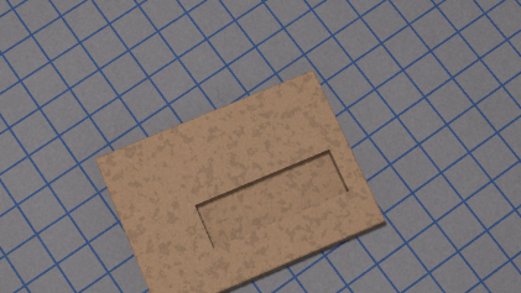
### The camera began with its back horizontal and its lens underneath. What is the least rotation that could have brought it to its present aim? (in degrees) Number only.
17

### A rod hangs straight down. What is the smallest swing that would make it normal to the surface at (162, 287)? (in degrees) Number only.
0

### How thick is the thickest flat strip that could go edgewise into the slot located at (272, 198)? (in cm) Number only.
2

